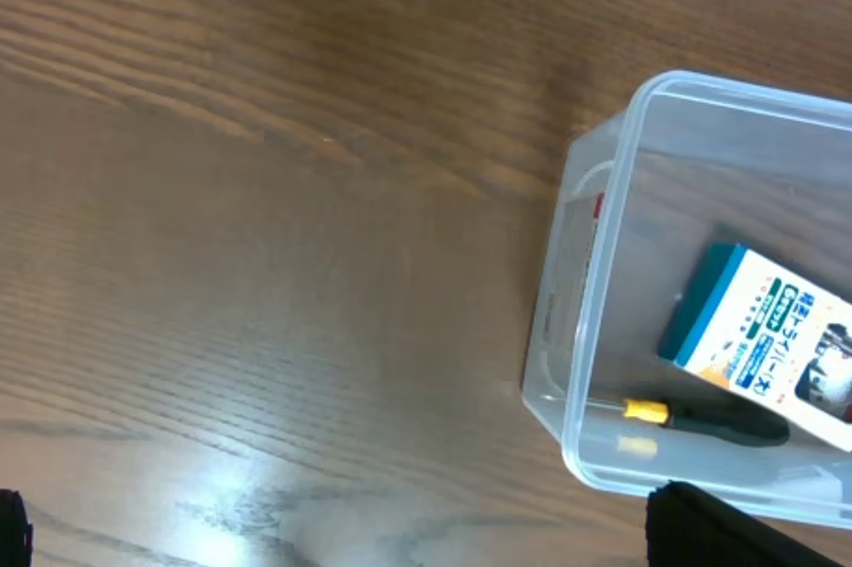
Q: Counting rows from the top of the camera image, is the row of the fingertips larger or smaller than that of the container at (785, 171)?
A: Larger.
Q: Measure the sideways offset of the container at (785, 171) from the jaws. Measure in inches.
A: Right: 10.1 in.
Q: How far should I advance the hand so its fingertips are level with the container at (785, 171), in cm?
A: 28.7 cm.
